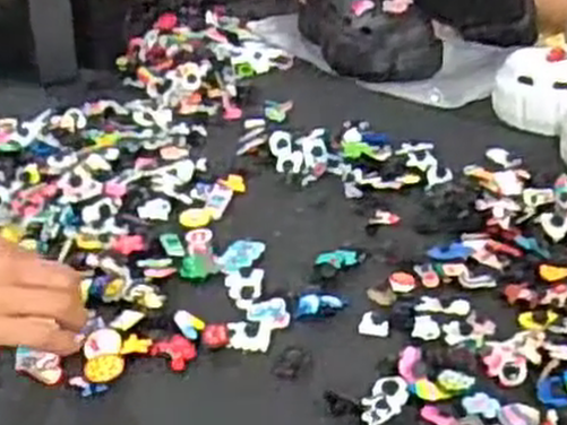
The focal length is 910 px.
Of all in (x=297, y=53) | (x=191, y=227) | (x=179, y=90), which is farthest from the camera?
(x=297, y=53)

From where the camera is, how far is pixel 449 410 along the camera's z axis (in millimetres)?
559

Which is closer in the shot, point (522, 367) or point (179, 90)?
point (522, 367)

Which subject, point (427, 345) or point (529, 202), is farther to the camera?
point (529, 202)

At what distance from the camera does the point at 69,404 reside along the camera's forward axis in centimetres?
58.7

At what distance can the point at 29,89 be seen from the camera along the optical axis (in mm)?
1163

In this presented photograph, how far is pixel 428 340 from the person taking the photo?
0.625 m

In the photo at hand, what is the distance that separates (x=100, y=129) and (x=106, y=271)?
0.300 meters

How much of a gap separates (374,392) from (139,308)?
18.9cm

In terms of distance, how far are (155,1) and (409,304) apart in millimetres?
834

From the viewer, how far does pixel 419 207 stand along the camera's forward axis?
804 millimetres

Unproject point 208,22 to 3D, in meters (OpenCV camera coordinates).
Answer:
(-0.101, -0.259, 1.257)

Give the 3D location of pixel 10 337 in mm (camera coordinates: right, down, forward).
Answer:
(-158, 73, 536)

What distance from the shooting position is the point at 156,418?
22.70 inches

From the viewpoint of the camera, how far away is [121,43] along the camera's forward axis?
114.0cm

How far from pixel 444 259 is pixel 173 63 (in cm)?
51.1

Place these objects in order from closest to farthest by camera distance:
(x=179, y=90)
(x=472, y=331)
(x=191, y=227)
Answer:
1. (x=472, y=331)
2. (x=191, y=227)
3. (x=179, y=90)

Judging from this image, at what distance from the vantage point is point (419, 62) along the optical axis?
3.509 feet

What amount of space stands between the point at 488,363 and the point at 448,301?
82 millimetres

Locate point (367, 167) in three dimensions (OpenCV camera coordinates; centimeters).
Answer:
(8.0, -4.3, 86.8)

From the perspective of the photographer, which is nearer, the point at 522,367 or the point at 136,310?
the point at 522,367

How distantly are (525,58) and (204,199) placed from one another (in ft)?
1.276

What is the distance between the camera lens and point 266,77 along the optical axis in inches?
42.98
